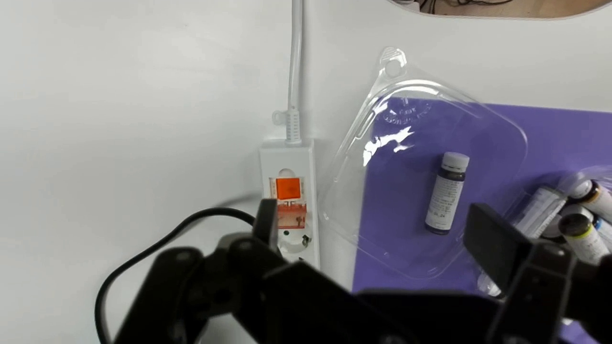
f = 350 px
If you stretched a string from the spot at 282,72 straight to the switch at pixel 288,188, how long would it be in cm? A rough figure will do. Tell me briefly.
~11 centimetres

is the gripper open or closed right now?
the gripper is open, with a wide gap between its two fingers.

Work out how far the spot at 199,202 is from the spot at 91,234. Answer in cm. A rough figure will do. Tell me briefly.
Somewhere around 13 centimetres.

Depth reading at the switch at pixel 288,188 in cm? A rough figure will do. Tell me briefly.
Roughly 32 centimetres.

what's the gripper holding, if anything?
nothing, as far as i can see

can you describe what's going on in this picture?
a black gripper is reaching in over a white table from the bottom of the view. there's a white power strip with an orange switch and a black cord, and to its right a clear plastic container with a small dark vial in it, over a purple sheet. more small vials are bunched together at the right edge.

